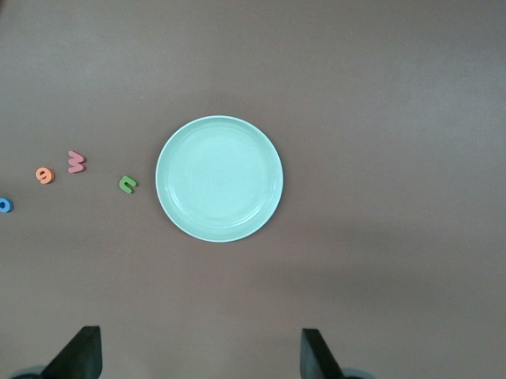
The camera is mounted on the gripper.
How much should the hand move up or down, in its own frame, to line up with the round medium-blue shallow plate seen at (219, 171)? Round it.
Up by 0.08 metres.
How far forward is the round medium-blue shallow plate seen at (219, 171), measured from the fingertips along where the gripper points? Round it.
0.40 metres.
